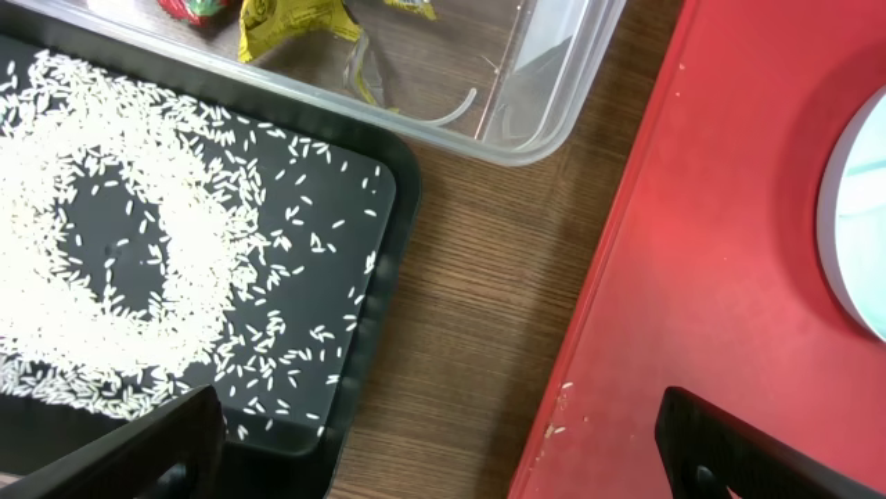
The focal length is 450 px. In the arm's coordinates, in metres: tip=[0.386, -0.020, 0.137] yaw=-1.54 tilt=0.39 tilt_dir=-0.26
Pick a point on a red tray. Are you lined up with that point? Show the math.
Red tray: at (709, 313)
Spot straight below the gripper: (410, 291)
Gap right in the image ≈ 0.175 m
Gap up in the image ≈ -0.015 m
Image right, in the arm's axes = (cos(yaw), sin(yaw)) = (cos(-1.54), sin(-1.54)) = (0.031, -1.000)
Image up, in the arm's axes = (-sin(yaw), cos(yaw)) = (1.000, 0.031)
Move = gap right × image right + gap up × image up = 0.175 × (0.031, -1.000) + (-0.015) × (1.000, 0.031) = (-0.010, -0.175) m
New position = tip + move = (0.386, -0.020) + (-0.010, -0.175) = (0.376, -0.195) m
Length of the move = √((-0.010)² + (-0.175)²) = 0.175 m
Lined up (within 0.02 m)? 0.175 ≥ 0.02, so no
